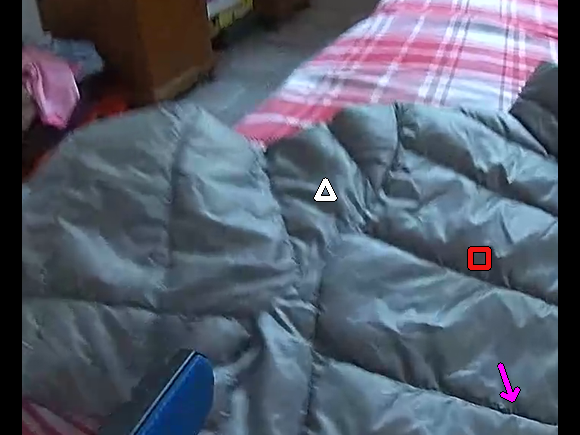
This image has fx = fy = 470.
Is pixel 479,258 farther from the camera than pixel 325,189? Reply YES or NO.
NO

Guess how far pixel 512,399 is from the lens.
0.158m

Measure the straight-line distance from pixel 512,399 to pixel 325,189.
0.141m

